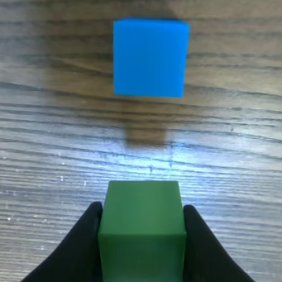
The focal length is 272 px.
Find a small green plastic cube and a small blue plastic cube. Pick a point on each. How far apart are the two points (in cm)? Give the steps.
Small green plastic cube: pixel (141, 212), depth ≈ 8.5 cm
Small blue plastic cube: pixel (148, 56), depth ≈ 9.7 cm
Difference across the image ≈ 5.2 cm
Depth difference = 9.7 - 8.5 = 1.2 cm
Distance = √(difference across the image² + depth difference²) = √(5.2² + 1.2²) = 5.3 cm
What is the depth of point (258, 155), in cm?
14.3
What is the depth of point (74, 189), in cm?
15.5
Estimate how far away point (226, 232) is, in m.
0.166
